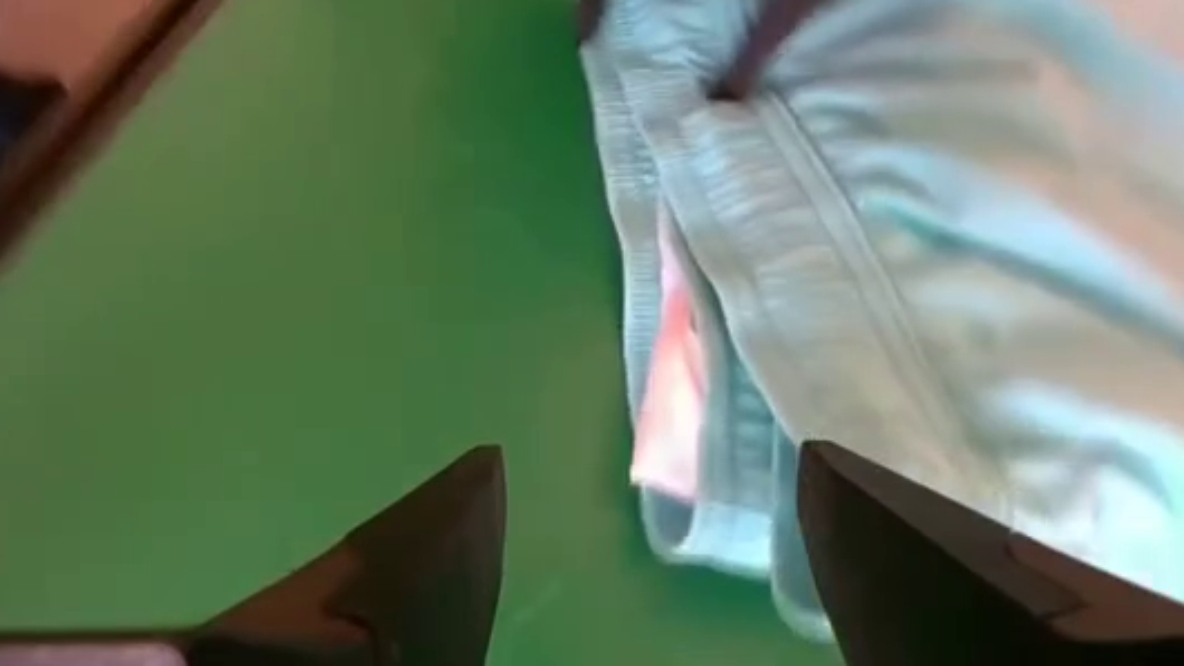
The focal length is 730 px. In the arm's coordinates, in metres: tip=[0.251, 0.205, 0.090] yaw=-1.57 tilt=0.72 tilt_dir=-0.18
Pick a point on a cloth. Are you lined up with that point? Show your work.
Cloth: pixel (979, 217)
Where the gripper would land if lowered straight down: (564, 554)
Offset right in the picture: about 0.122 m
Offset up in the picture: about 0.097 m
Picture right, in the arm's axes = (cos(yaw), sin(yaw)) = (cos(-1.57), sin(-1.57)) = (0.001, -1.000)
Picture up, in the arm's axes = (-sin(yaw), cos(yaw)) = (1.000, 0.001)
Move = offset right * picture right + offset up * picture up = 0.122 * (0.001, -1.000) + 0.097 * (1.000, 0.001) = (0.097, -0.122) m
Goal = tip + move = (0.251, 0.205) + (0.097, -0.122) = (0.348, 0.083) m
Length of the move = sqrt(0.097^2 + (-0.122)^2) = 0.156 m
Lined up (within 0.02 m)? 0.156 >= 0.02, so no
